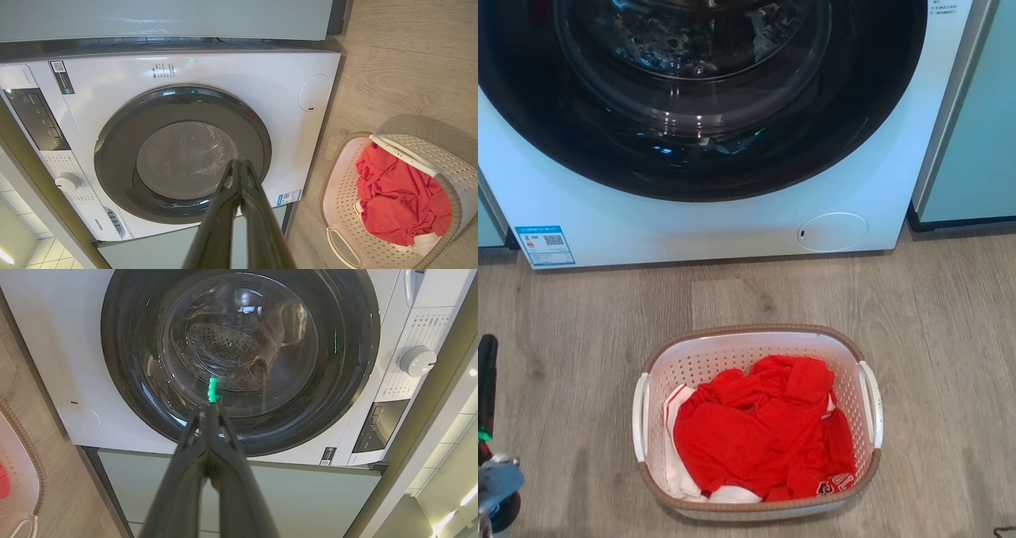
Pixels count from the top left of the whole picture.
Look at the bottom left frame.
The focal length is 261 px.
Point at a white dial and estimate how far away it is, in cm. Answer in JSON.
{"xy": [417, 361], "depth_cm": 42.9}
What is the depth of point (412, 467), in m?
0.590
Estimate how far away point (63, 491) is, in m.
0.730
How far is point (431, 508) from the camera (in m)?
1.277
